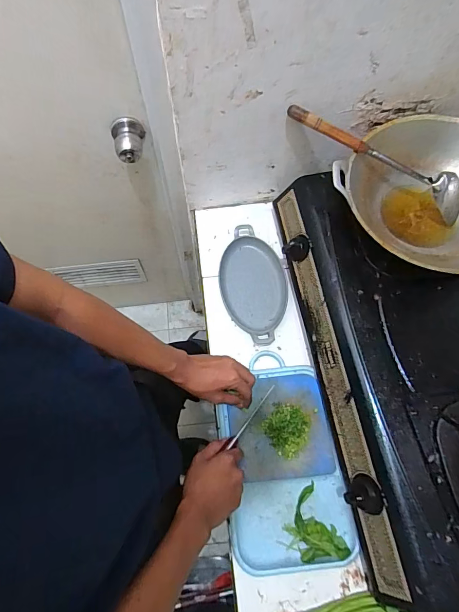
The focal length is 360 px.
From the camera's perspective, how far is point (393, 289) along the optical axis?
0.631 meters

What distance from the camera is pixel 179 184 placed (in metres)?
0.776

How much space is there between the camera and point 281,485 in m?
0.638

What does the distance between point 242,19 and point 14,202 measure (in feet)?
2.059

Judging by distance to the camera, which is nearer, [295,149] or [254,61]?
[254,61]

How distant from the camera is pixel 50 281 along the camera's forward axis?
373mm

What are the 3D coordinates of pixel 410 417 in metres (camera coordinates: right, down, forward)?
(0.267, 0.163, 0.564)

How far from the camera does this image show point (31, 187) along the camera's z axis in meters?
0.755

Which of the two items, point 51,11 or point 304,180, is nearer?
point 51,11

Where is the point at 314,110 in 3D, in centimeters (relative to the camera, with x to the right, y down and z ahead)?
(14.4, -33.3, 59.6)

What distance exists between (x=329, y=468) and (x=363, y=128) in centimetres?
59.9

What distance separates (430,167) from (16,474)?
743mm

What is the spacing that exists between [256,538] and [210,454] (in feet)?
0.522

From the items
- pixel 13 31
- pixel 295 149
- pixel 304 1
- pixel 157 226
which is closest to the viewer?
pixel 304 1

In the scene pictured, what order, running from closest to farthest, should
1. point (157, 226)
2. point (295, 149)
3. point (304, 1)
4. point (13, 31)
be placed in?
1. point (304, 1)
2. point (13, 31)
3. point (295, 149)
4. point (157, 226)

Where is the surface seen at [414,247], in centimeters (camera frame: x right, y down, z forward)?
(31.2, -10.2, 62.4)

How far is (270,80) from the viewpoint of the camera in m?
0.529

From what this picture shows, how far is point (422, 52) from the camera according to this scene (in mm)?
525

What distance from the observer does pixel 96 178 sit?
0.777 metres

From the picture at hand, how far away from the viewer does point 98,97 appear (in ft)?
1.996

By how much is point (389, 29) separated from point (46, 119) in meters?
0.584

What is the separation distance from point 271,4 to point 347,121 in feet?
0.847

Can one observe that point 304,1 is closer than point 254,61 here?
Yes
